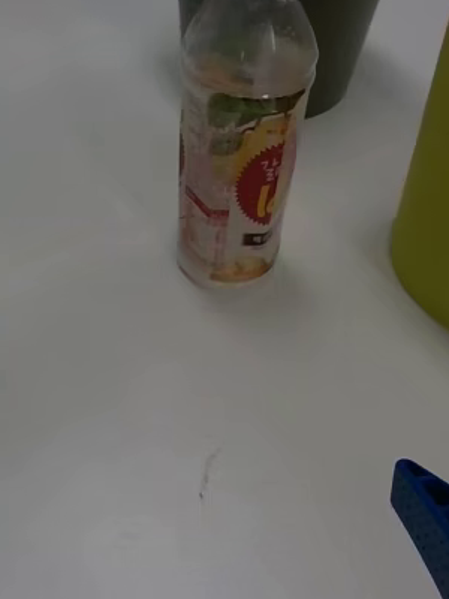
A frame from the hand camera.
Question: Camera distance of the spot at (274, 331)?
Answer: 37 centimetres

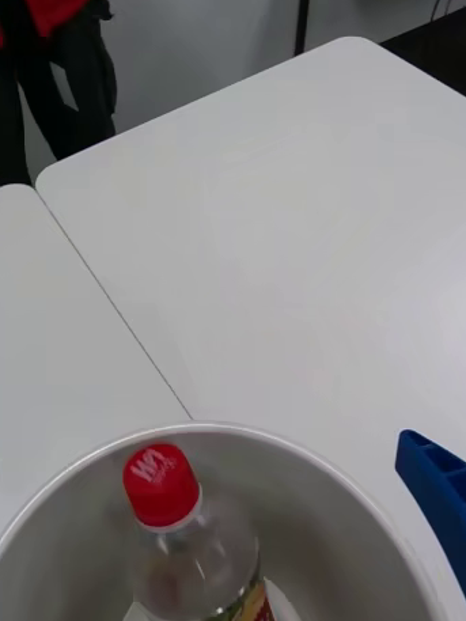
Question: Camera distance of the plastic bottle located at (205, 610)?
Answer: 22 centimetres

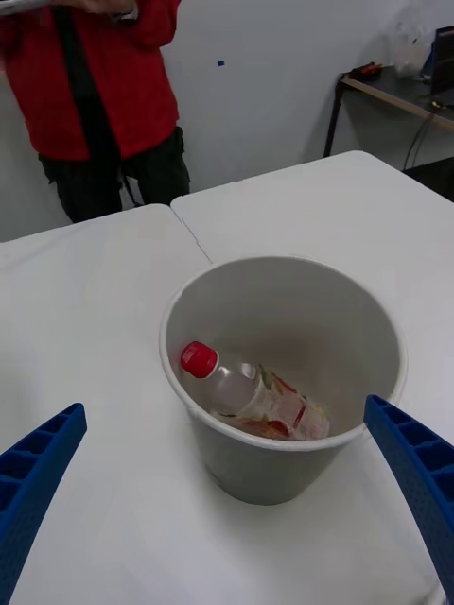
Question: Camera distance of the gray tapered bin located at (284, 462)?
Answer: 28 centimetres

